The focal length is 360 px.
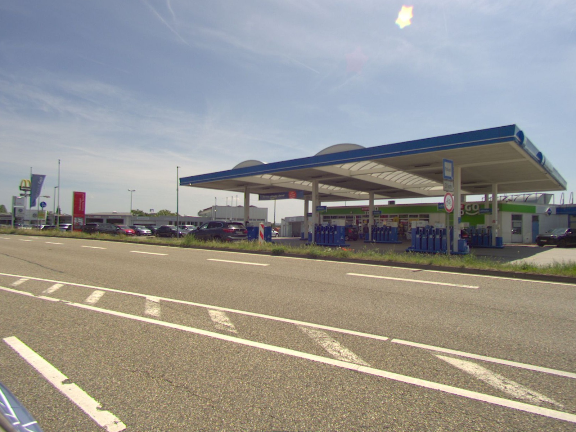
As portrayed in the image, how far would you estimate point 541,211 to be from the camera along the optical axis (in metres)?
34.8

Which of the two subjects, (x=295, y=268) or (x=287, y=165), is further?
(x=287, y=165)

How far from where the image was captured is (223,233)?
1984cm

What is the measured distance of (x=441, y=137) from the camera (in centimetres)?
1693

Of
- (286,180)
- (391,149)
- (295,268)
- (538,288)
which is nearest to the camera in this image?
(538,288)

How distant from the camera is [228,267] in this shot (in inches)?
418

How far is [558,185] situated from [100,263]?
109 feet

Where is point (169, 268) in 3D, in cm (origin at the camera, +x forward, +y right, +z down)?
(1084, -360, 153)

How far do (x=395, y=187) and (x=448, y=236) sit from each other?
11.0m

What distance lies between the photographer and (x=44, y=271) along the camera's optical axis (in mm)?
10258

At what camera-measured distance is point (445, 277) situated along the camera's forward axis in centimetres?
844

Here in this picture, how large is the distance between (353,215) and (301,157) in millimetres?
22273

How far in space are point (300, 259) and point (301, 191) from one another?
56.2 feet

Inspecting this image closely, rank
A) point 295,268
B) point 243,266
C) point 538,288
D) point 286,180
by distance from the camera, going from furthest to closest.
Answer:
point 286,180
point 243,266
point 295,268
point 538,288

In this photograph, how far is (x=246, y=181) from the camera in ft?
98.9

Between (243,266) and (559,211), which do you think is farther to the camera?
(559,211)

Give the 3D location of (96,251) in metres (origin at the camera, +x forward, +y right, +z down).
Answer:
(17.08, -9.15, 1.63)

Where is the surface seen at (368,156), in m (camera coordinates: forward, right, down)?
(19.47, 4.38, -3.16)

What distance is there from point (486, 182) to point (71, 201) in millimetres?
36784

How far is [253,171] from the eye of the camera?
84.4ft

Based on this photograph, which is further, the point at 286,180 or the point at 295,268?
the point at 286,180

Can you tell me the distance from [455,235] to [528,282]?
543 inches

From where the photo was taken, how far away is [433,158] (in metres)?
19.4
